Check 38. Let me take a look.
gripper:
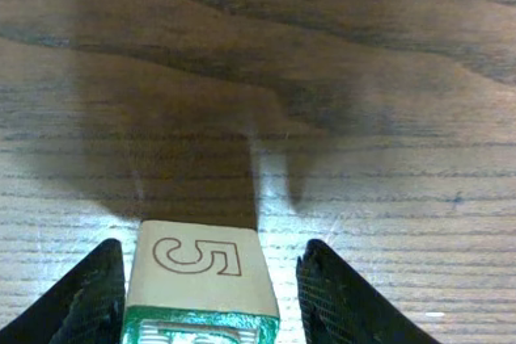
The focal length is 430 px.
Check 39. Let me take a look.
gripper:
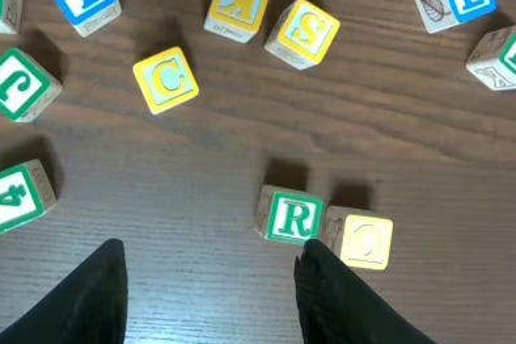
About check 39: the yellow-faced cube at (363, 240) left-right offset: Right by 0.092 m
